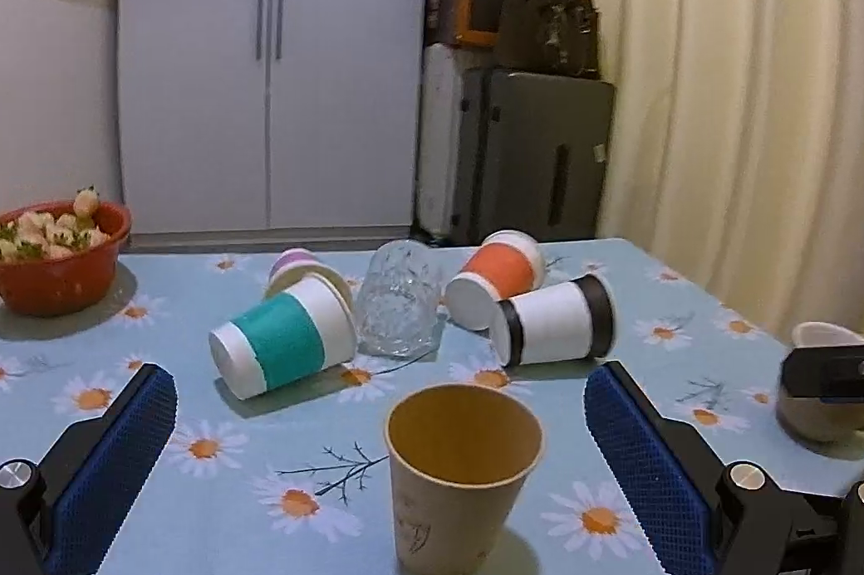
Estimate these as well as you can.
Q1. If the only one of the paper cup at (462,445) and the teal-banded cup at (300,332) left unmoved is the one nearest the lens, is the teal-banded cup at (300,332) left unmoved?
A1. no

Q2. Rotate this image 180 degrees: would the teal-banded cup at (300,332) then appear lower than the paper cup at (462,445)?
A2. yes

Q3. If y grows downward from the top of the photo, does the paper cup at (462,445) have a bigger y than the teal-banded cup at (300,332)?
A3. yes

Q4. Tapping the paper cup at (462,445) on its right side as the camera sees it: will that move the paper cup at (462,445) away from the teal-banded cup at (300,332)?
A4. no

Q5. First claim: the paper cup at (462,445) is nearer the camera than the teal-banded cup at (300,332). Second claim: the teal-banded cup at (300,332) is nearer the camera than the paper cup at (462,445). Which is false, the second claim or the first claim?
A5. the second claim

